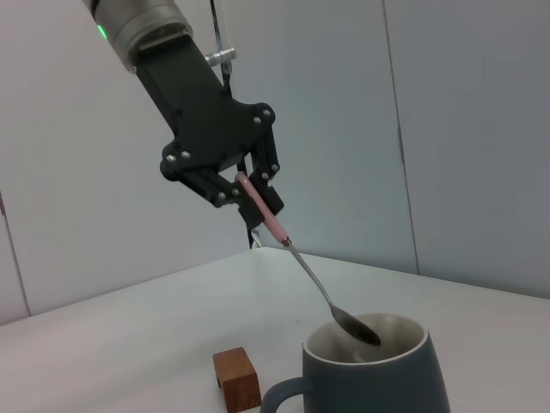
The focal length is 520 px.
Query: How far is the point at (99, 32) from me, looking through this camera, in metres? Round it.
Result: 0.89
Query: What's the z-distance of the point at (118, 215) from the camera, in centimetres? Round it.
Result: 92
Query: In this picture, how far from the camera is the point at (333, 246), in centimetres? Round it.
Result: 88
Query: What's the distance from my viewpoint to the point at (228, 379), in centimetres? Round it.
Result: 43
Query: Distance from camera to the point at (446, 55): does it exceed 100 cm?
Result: no
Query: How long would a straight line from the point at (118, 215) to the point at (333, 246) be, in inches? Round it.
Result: 15
